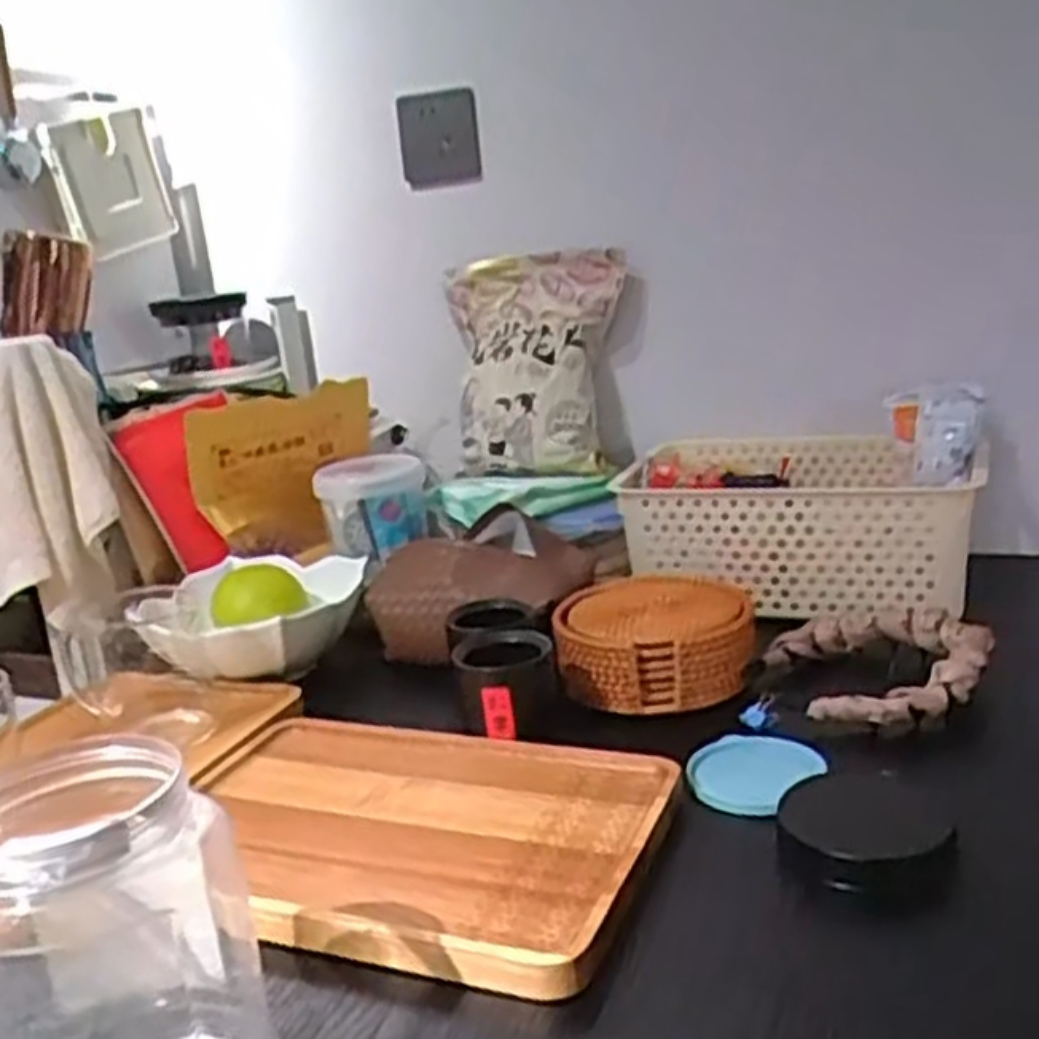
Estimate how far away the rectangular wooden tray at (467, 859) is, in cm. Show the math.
Edges: (196, 785), (665, 837)
Physical span ≈ 27.5 cm
Apparent span = √((665 - 196)² + (837 - 785)²) = 472 px
Focal length ≈ 1070 px
Distance = focal length · physical span / apparent span = 1070 · 27.5 / 472 = 62.3 cm
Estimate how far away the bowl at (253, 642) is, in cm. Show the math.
Edges: (130, 617), (354, 612)
Physical span ≈ 18.7 cm
Apparent span = √((354 - 130)² + (617 - 612)²) = 224 px
Distance = focal length · physical span / apparent span = 1070 · 18.7 / 224 = 89.3 cm
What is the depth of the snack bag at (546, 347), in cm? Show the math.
Edges: (535, 253), (535, 473)
Physical span ≈ 22.4 cm
Apparent span = 473 - 253 = 220 px
Distance = focal length · physical span / apparent span = 1070 · 22.4 / 220 = 108.9 cm
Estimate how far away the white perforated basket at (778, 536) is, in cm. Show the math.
Edges: (613, 488), (986, 481)
Physical span ≈ 33.4 cm
Apparent span = √((986 - 613)² + (488 - 481)²) = 373 px
Distance = focal length · physical span / apparent span = 1070 · 33.4 / 373 = 95.8 cm
